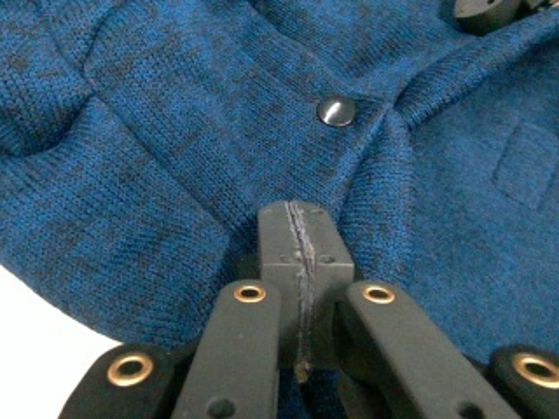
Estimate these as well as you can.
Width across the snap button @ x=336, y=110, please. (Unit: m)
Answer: 0.012m
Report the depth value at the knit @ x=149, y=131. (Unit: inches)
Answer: 4.8in
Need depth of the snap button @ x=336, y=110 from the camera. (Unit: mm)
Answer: 121mm
